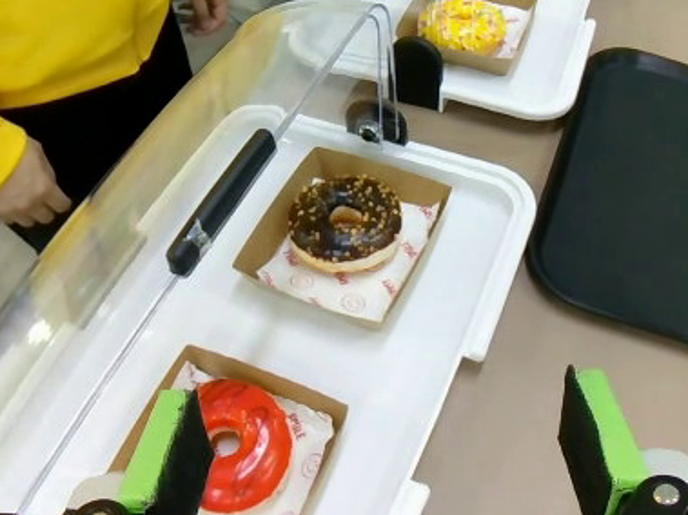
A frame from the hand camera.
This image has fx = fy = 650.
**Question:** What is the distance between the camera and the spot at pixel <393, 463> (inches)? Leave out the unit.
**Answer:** 17.1

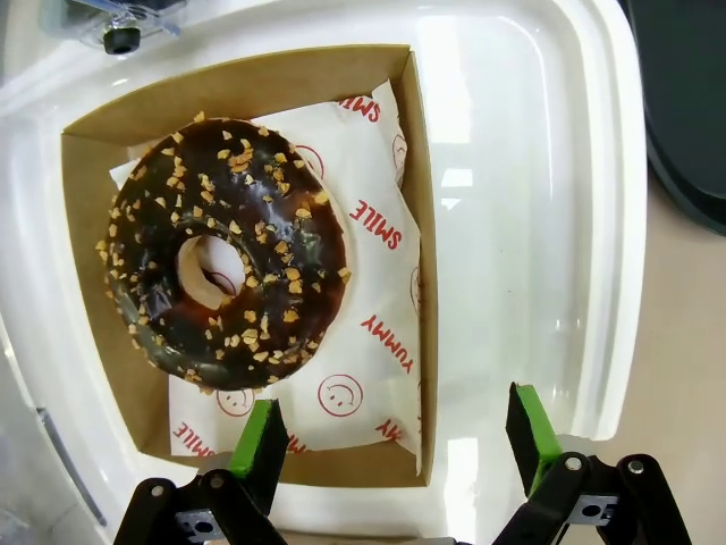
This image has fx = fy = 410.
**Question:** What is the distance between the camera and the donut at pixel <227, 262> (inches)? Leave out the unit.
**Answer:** 5.4

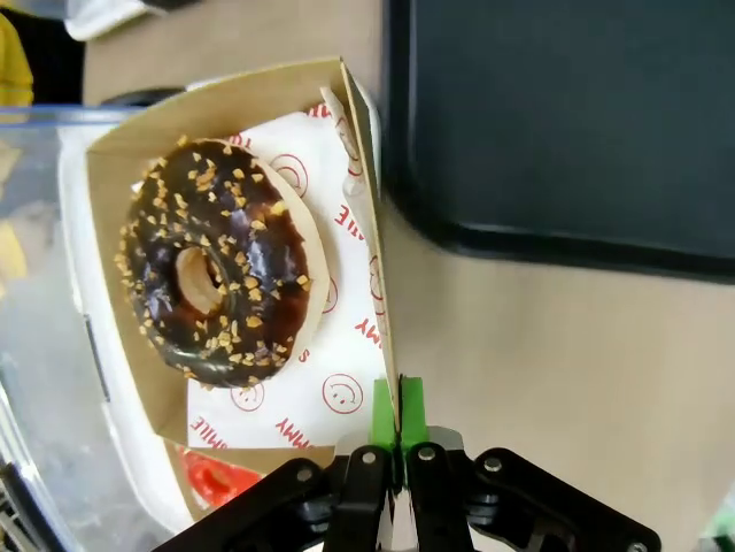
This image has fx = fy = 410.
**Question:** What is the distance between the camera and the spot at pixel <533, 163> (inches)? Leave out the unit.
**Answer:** 8.1

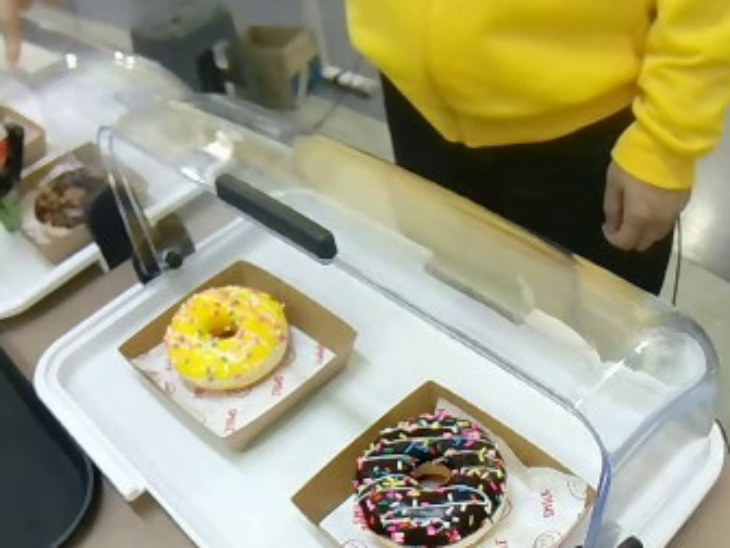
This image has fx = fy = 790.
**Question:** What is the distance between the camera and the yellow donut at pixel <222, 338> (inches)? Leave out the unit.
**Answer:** 22.8

